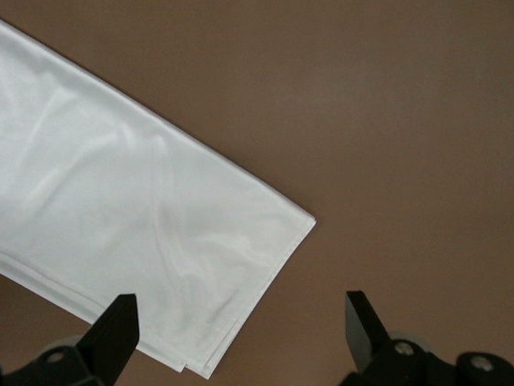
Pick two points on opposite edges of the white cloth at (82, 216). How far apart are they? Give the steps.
Real size ≈ 35.5 cm
Edge pixels: (37, 292), (146, 110)
Size in the image = √((146 − 37)² + (292 − 110)²) = 212 px
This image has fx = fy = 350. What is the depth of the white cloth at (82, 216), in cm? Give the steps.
Depth = focal length × real size / size in the image = 350 × 35.5 / 212 = 58.6 cm
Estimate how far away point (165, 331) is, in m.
0.588
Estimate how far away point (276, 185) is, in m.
0.564
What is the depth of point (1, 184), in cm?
55.7
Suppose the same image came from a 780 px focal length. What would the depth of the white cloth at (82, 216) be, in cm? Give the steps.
Depth = focal length × real size / size in the image = 780 × 35.5 / 212 = 130.6 cm
